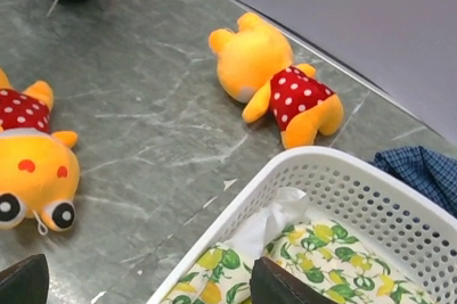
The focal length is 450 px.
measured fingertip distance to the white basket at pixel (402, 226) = 41.6 cm.
